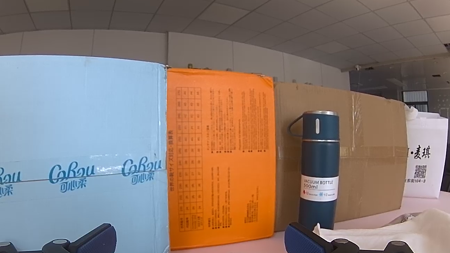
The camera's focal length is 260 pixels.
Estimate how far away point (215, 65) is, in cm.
410.2
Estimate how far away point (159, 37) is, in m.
3.75
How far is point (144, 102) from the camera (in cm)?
30.2
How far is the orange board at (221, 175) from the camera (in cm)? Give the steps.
Physical size ≈ 27.6 cm
Edges: (221, 71), (221, 244)
Size in pixels = 244 - 71 = 173 px
Distance from the camera = focal length · physical size / size in pixels = 260 · 27.6 / 173 = 41.5 cm
